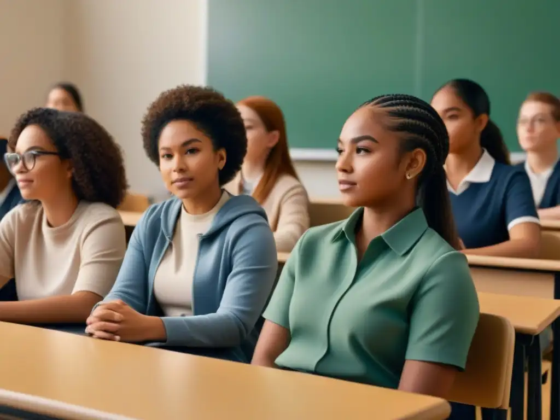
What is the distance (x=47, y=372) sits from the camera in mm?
1225

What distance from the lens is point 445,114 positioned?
3.02 metres

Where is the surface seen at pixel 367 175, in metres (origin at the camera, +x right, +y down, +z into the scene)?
(0.16, -0.07, 1.47)

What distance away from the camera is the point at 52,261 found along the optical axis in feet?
7.40

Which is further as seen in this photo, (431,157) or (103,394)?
(431,157)

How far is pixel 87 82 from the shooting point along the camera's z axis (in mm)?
6531

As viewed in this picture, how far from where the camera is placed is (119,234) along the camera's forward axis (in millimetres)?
2246

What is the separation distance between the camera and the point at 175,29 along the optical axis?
6.10 metres

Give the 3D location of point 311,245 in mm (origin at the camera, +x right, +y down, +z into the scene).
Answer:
(65, 71, 1581)

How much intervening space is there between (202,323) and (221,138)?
0.52 meters

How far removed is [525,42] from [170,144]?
3.50 m

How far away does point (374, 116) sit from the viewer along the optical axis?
1497 millimetres

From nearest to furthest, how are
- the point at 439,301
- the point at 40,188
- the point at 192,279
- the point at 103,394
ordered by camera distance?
the point at 103,394 → the point at 439,301 → the point at 192,279 → the point at 40,188

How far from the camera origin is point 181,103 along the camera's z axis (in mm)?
1964

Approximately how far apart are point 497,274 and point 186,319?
4.01ft

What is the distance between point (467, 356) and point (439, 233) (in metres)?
0.25

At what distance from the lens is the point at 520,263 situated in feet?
8.10

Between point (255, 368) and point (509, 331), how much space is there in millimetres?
498

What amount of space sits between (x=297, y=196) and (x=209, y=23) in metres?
3.11

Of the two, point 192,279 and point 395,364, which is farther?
point 192,279

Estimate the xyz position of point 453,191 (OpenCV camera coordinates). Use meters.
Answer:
(0.70, -0.07, 3.18)

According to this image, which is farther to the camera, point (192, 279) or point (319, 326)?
point (192, 279)

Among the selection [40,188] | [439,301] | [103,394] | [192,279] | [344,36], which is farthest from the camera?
[344,36]
